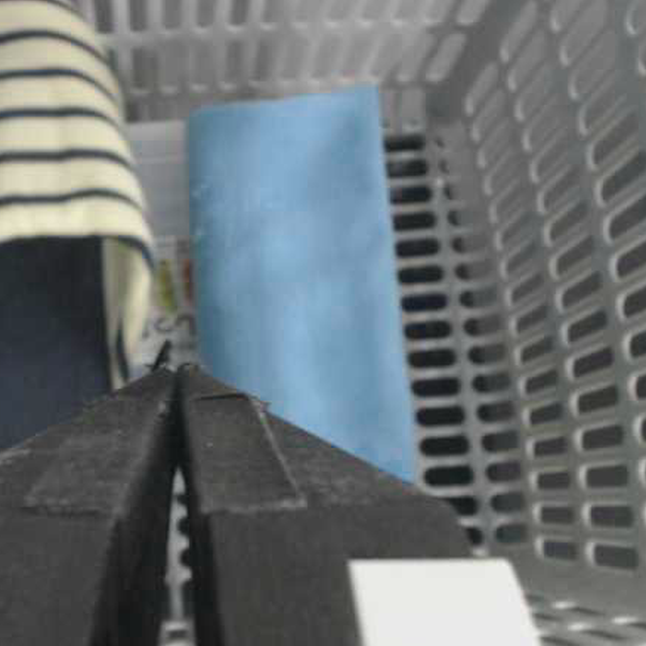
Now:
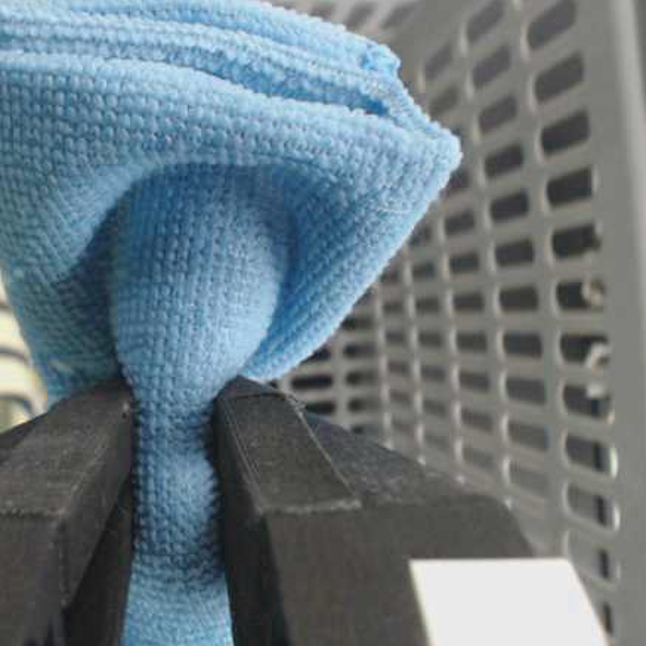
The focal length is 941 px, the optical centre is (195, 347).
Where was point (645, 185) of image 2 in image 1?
out of view
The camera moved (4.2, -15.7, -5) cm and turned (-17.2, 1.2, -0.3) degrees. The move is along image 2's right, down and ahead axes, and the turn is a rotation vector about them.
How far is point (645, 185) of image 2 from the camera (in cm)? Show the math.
Match in image 1: out of view, so can't triangulate
Depth: about 27.6 cm
